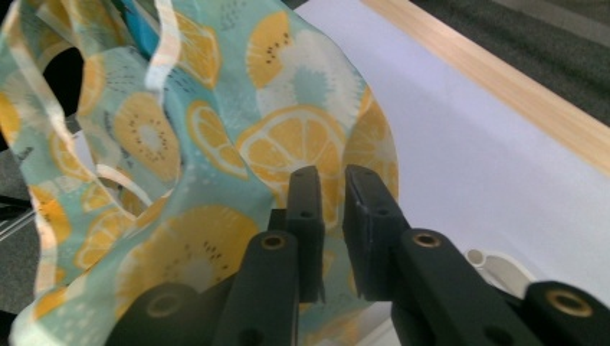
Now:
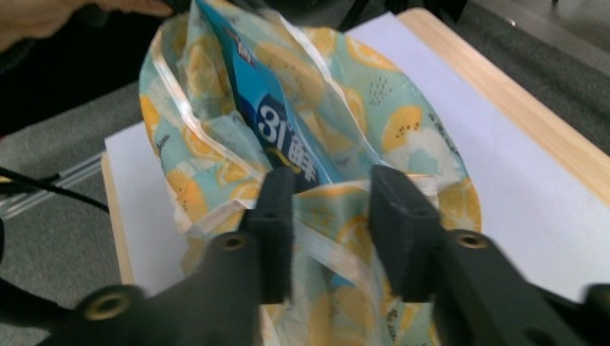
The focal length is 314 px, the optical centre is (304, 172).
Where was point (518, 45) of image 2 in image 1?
[484, 14]
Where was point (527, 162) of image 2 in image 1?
[481, 111]
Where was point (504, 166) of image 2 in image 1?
[458, 118]
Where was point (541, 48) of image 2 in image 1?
[507, 14]
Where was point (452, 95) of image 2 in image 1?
[403, 56]
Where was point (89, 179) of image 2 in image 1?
hidden
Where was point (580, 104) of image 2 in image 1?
[550, 64]
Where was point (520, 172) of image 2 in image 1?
[474, 122]
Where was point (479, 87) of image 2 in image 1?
[431, 46]
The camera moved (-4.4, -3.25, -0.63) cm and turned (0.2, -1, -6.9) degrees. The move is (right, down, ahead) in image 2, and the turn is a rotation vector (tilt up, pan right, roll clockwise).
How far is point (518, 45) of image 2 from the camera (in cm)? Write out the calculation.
In image 1: (484, 14)
Lens distortion: small
Corrected for the turn = (484, 14) rotated by (-0.2, 1, 6.9) degrees = (509, 37)
Shift in x = 509 − 518 = -9 px, too small to triangulate
Depth ≈ 132.5 cm
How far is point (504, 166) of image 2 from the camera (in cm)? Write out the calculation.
In image 1: (458, 118)
Lens distortion: small
Corrected for the turn = (458, 118) rotated by (-0.2, 1, 6.9) degrees = (470, 138)
Shift in x = 470 − 504 = -34 px
Pixels from centre = 470 − 304 = 166 px
Depth = (focal length × move right − pixels from centre × move ahead) ÷ shift = (314 × (-4.4) − 166 × (-0.63)) ÷ (-34) = (-1381.6 − (-104.58)) ÷ (-34) = -1277.02 ÷ (-34) = 37.6 cm
